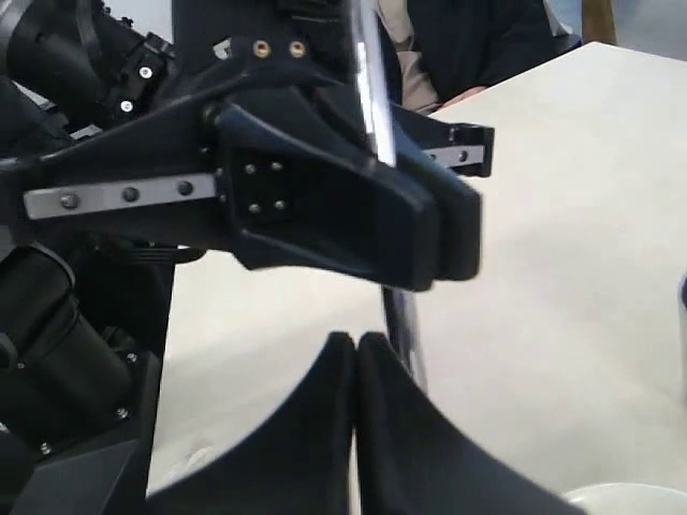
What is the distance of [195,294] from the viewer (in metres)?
0.62

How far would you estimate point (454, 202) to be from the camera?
0.396ft

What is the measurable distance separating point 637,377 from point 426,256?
11.37 inches

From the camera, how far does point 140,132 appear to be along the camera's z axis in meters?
0.14

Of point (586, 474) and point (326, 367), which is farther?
point (586, 474)

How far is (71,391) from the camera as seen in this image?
44.1cm

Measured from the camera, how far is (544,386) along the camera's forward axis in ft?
1.16

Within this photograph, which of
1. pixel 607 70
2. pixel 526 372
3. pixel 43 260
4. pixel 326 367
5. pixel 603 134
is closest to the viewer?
pixel 326 367

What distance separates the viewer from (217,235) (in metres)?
0.15

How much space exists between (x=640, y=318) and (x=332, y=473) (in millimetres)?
371

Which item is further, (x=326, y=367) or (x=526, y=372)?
(x=526, y=372)

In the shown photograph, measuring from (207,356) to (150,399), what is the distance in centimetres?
6.2

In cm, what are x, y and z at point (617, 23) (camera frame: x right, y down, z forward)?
(138.0, -107.7, 268.8)

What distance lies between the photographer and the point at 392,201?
0.371ft

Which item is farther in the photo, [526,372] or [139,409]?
[139,409]

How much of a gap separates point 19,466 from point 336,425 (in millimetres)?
490

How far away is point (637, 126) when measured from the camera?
0.57m

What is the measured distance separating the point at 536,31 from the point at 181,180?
3.468 ft

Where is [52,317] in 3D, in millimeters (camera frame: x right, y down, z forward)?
(-235, 64, 430)

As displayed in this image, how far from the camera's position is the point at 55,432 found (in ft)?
1.48

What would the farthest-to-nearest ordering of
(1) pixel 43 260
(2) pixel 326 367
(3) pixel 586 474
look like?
(1) pixel 43 260
(3) pixel 586 474
(2) pixel 326 367

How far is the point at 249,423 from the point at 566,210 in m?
0.34

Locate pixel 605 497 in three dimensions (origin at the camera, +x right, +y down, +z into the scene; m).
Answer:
(0.118, 0.117, 0.239)
